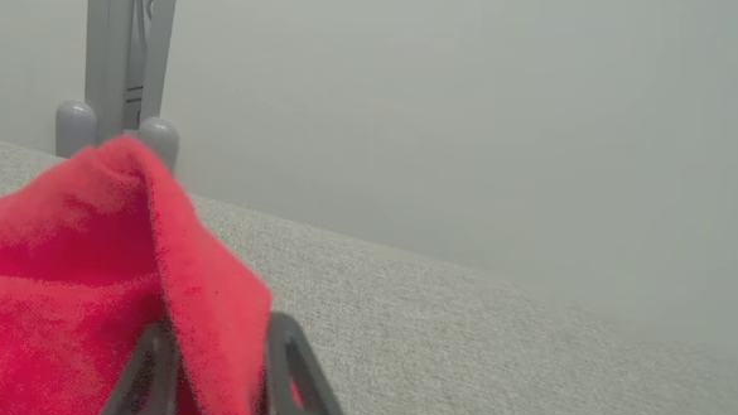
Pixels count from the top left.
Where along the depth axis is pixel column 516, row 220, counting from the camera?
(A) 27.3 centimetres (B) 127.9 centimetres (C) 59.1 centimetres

C

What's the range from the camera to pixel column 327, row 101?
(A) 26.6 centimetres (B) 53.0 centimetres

B

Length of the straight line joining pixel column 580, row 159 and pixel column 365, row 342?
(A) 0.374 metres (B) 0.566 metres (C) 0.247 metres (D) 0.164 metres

A

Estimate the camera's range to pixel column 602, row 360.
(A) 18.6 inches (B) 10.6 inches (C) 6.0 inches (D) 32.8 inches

B

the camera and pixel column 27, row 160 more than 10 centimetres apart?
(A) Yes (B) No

A

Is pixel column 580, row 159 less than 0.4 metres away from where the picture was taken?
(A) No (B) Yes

A

